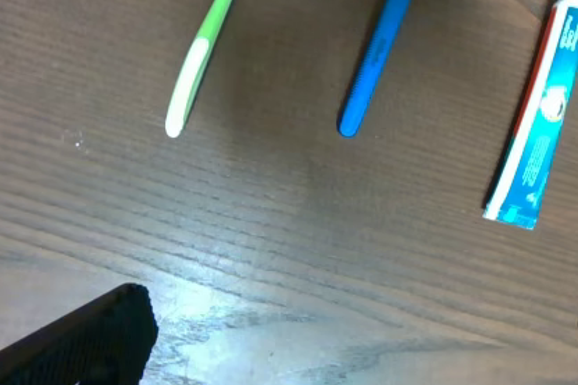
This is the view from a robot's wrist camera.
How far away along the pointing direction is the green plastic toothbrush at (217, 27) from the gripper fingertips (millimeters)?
151 millimeters
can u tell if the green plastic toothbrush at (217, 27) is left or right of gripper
left
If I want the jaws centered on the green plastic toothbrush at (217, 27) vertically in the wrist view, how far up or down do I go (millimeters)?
up by 28 millimeters
